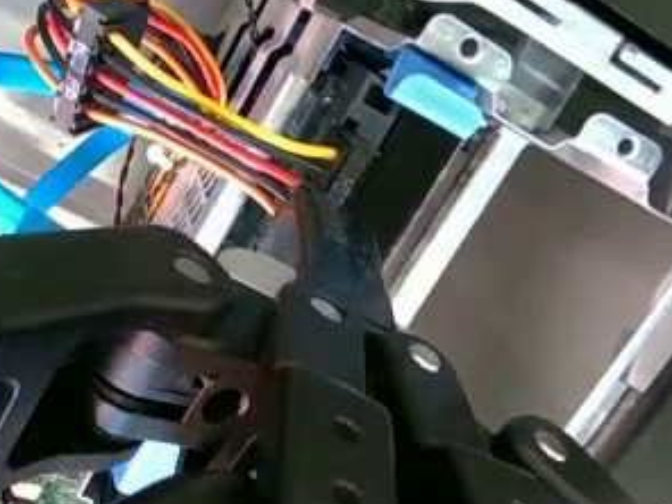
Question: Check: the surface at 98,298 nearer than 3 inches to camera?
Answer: no

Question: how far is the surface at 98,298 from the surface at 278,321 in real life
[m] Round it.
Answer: 0.03 metres

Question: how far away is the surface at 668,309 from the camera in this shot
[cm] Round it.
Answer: 17 centimetres

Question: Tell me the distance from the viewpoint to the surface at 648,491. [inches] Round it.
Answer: 7 inches

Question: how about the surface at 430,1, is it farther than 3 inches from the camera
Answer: yes

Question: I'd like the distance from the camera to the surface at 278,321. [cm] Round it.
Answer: 12 centimetres

